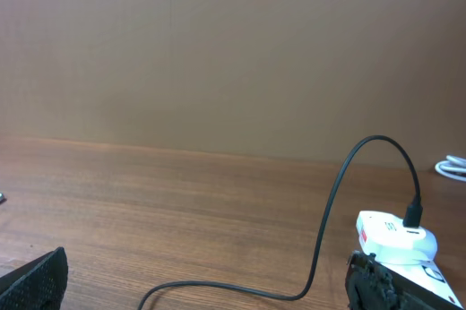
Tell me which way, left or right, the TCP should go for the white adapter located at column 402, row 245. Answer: Right.
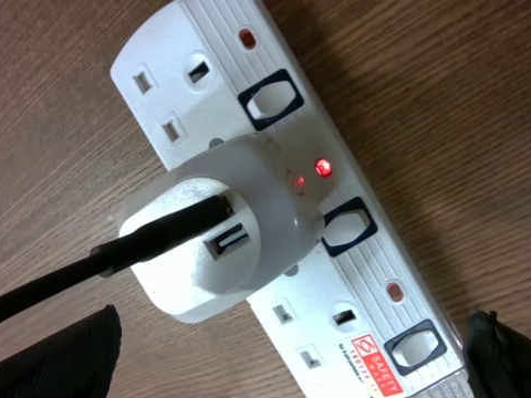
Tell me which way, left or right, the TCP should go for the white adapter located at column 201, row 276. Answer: Left.
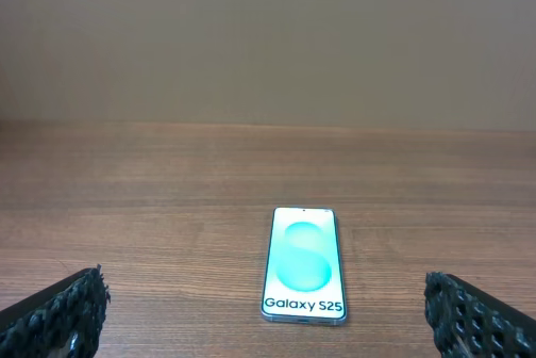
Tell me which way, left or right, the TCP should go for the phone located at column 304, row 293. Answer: Right.
